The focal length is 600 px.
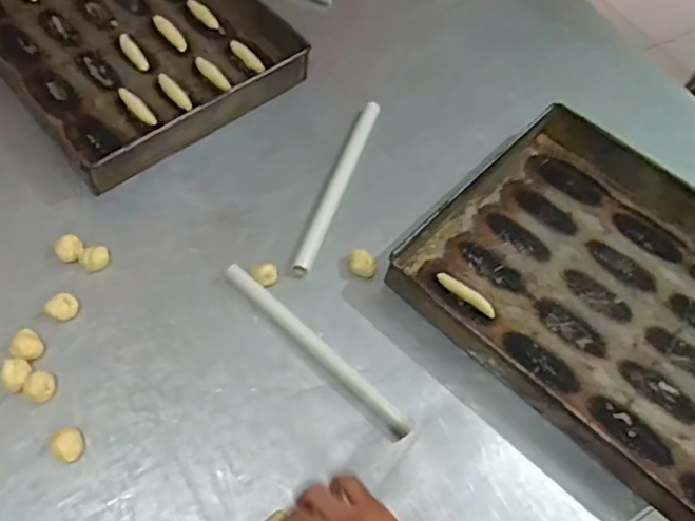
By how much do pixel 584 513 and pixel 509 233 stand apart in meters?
0.33

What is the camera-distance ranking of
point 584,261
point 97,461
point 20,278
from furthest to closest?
point 584,261 > point 20,278 > point 97,461

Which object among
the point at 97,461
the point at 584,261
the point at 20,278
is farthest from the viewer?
the point at 584,261

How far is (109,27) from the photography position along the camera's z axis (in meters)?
0.88

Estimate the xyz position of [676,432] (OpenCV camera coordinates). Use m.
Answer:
(0.350, 0.184, 0.669)

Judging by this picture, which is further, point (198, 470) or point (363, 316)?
point (363, 316)

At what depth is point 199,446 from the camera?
60.7cm

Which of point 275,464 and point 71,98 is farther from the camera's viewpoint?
point 71,98

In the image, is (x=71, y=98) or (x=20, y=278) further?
(x=71, y=98)

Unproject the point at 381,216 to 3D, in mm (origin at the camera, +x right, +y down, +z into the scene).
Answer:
(41, -55, 748)

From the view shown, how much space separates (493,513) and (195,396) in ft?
1.06

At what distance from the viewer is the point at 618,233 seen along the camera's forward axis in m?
0.79

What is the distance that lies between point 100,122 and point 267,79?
23.2 cm

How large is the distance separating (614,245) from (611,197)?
0.240 feet

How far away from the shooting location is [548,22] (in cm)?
93.1

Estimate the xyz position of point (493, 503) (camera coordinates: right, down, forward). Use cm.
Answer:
(14.3, 24.1, 61.2)

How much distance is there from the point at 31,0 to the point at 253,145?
17.28 inches

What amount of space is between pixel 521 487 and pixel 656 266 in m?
0.34

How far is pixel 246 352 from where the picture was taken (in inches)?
25.79

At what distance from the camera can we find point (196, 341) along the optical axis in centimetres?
66.1

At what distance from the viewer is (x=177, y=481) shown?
590 mm

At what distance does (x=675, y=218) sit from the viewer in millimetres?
788

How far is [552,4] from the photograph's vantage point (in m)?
0.93
